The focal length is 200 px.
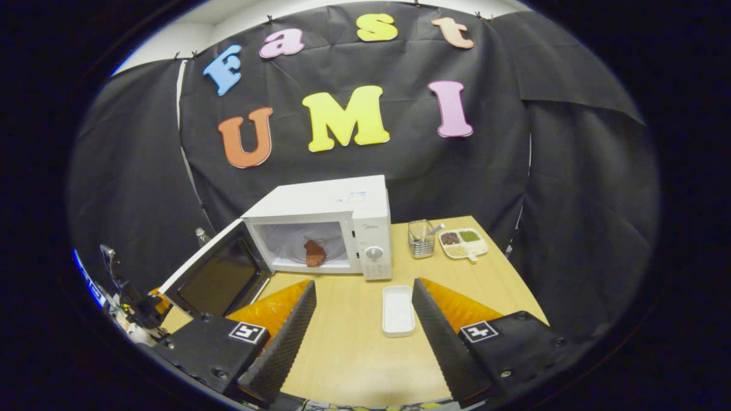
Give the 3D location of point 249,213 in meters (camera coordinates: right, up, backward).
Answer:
(-0.350, -0.029, -0.522)

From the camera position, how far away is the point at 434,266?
576mm

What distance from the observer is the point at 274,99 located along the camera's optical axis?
71.0 centimetres

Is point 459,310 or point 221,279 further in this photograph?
point 221,279

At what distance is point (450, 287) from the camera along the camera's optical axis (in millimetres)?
481

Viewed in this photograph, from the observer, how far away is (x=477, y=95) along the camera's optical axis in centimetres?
65.3

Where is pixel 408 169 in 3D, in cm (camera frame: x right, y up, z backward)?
(19.3, 18.0, -85.6)

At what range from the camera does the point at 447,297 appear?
4.22 inches

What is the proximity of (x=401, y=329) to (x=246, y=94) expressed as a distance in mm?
1185

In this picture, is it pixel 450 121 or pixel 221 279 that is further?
pixel 450 121

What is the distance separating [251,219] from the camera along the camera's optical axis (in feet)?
1.642

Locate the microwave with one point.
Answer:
[330,225]

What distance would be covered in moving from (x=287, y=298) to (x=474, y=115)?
37.98 inches

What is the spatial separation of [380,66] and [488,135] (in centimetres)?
60.2

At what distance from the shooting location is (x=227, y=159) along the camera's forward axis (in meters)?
0.824

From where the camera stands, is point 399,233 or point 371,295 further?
point 399,233

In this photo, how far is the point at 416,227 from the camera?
661 millimetres

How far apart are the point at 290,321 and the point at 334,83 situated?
936 millimetres
